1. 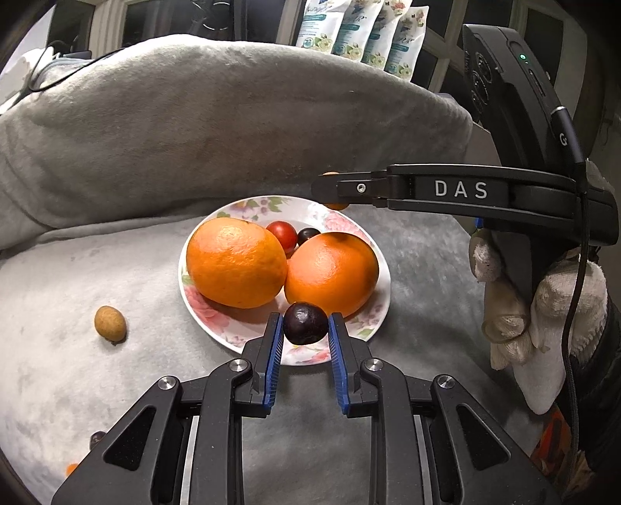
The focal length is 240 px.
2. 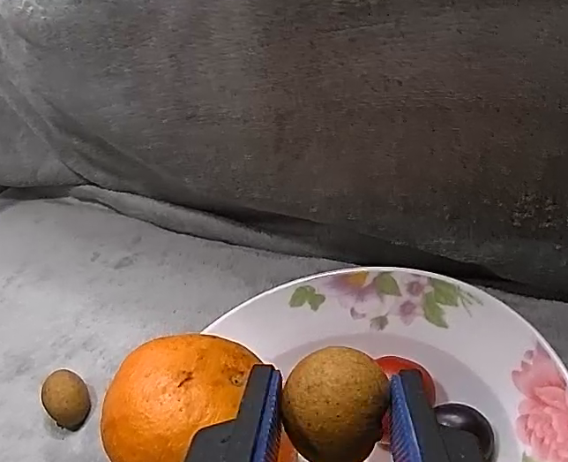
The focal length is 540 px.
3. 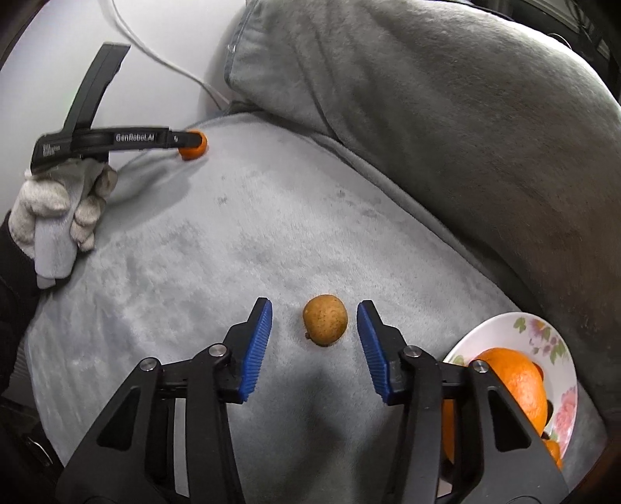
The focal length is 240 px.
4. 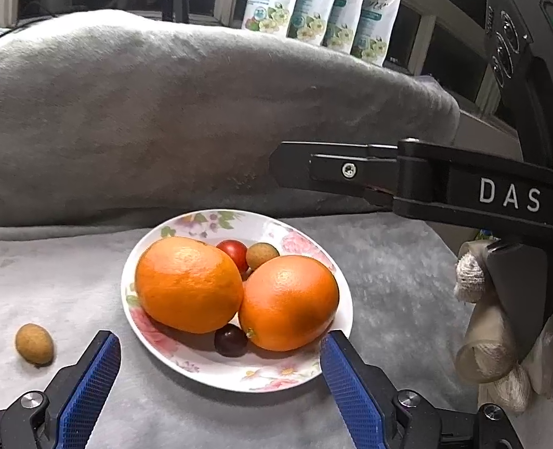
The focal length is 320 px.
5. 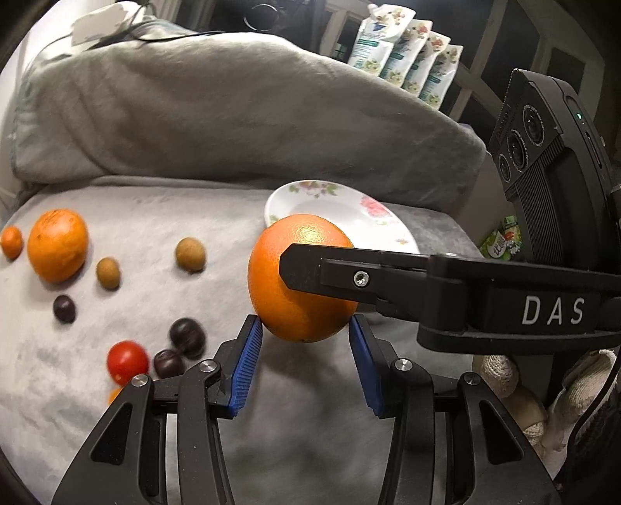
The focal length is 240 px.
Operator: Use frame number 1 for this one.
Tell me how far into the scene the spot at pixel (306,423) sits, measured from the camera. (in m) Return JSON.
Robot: {"value_m": 0.133}
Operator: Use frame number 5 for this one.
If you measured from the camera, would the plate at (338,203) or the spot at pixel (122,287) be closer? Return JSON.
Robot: {"value": "spot at pixel (122,287)"}
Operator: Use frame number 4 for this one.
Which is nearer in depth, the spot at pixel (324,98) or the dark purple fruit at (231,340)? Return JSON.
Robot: {"value": "dark purple fruit at (231,340)"}
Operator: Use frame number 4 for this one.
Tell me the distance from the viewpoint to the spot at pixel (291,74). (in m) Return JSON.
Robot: {"value_m": 0.278}
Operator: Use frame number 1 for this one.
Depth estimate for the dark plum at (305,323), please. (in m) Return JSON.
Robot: {"value_m": 0.113}
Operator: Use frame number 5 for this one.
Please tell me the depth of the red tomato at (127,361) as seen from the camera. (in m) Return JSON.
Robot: {"value_m": 0.103}
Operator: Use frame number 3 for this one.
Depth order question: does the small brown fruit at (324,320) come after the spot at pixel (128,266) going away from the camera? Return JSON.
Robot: {"value": false}
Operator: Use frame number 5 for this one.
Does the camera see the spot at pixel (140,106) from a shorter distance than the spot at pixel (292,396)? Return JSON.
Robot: {"value": false}
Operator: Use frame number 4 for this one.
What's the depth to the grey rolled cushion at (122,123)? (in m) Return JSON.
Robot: {"value_m": 0.228}
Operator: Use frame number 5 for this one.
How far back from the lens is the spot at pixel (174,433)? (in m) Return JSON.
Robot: {"value_m": 0.099}
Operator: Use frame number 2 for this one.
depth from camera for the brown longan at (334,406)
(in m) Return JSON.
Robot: {"value_m": 0.109}
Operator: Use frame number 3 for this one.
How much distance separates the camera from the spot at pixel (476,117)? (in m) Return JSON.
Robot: {"value_m": 0.114}
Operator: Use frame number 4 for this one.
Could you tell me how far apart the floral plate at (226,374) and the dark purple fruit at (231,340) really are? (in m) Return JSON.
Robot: {"value_m": 0.030}
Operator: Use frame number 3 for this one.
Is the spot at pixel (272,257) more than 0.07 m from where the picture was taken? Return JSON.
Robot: {"value": true}
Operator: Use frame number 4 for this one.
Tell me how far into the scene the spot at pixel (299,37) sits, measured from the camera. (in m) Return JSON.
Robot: {"value_m": 0.445}
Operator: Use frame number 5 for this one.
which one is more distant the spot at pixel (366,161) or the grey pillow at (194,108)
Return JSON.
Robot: {"value": "spot at pixel (366,161)"}
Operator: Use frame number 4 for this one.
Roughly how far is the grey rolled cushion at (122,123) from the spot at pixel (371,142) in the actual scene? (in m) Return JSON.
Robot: {"value_m": 0.279}
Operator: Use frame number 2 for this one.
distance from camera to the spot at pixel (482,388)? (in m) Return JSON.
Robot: {"value_m": 0.186}
